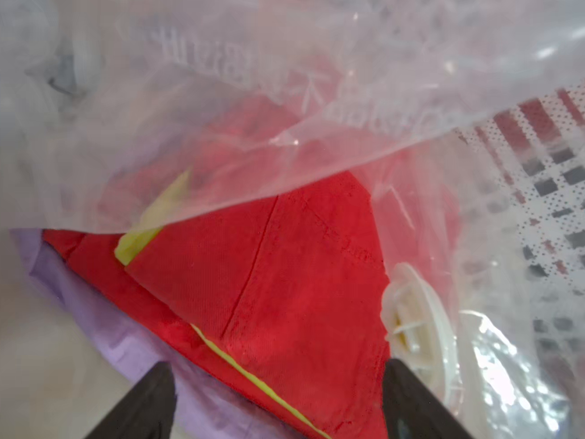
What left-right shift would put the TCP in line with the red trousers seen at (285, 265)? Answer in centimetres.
My estimate is 0.6 centimeters to the right.
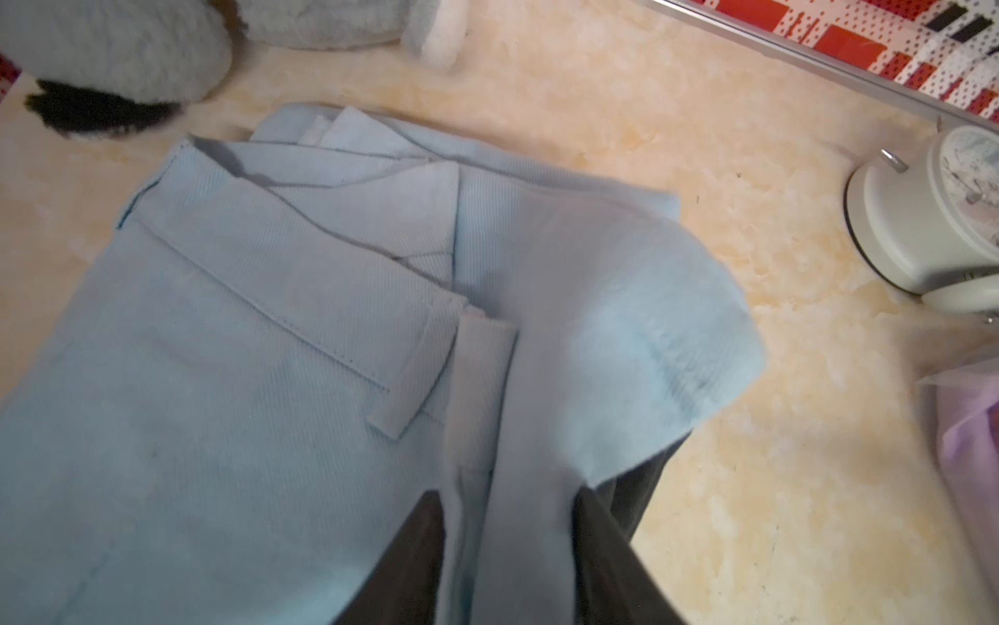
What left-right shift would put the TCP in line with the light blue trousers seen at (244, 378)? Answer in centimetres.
My estimate is 11.4 centimeters to the left.
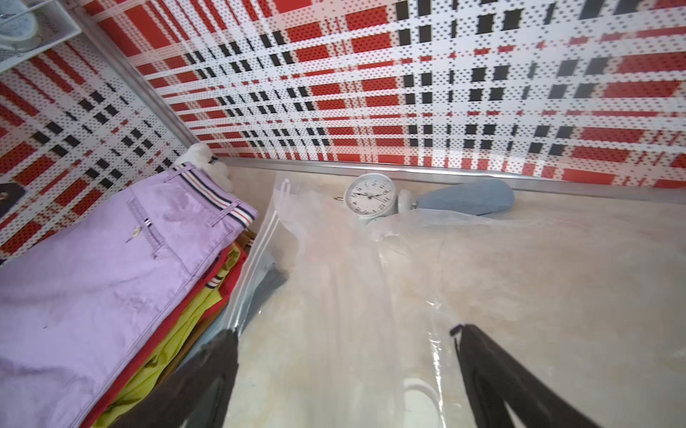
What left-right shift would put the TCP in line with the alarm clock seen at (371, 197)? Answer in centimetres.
My estimate is 5.3 centimeters to the right.
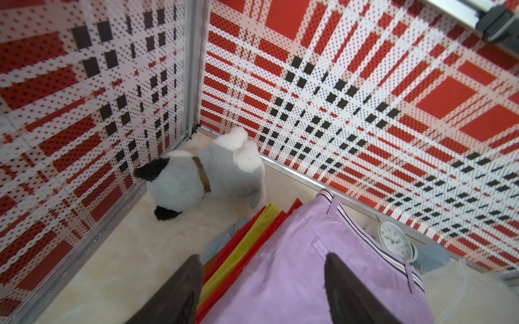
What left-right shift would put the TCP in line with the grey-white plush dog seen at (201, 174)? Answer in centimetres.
My estimate is 12.2 centimeters to the left.
